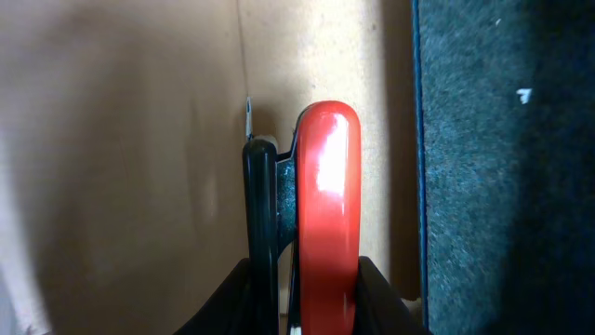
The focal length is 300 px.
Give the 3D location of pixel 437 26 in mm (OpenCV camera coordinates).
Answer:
(41, -43, 90)

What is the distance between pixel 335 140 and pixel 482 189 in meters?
0.058

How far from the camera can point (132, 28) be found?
0.150 metres

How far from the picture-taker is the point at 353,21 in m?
0.121

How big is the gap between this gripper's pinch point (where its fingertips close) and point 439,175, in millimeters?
56

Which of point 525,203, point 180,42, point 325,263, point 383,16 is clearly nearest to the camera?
point 325,263

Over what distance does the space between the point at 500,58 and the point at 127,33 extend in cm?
16.3

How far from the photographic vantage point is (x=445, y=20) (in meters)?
0.089

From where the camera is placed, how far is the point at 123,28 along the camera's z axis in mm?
151

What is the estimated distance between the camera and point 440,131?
0.313 ft

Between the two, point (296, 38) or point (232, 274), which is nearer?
point (232, 274)

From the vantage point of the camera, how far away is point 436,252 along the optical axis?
0.342 ft

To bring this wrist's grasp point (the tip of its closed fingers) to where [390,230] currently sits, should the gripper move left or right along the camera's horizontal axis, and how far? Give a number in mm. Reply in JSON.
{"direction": "right", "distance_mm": 41}

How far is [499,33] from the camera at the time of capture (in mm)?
87

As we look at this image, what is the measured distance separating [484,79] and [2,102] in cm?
24.2

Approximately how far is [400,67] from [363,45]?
1.8 centimetres

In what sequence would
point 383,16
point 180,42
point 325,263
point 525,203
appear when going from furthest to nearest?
1. point 180,42
2. point 383,16
3. point 525,203
4. point 325,263

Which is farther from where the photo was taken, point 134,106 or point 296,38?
point 134,106

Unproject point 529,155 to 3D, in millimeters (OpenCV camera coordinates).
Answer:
(70, -4, 91)

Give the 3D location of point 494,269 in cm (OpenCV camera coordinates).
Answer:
(6.6, 3.4, 10.1)

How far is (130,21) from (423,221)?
0.536 ft

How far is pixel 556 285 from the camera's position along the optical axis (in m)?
0.097

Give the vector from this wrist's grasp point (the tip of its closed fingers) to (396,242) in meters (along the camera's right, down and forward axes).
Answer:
(0.044, 0.000, 0.039)

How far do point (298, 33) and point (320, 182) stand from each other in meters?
0.084

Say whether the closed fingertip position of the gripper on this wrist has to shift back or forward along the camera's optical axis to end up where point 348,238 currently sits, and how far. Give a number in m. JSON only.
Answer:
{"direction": "back", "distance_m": 0.022}

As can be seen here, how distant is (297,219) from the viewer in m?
0.076

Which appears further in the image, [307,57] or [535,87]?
[307,57]
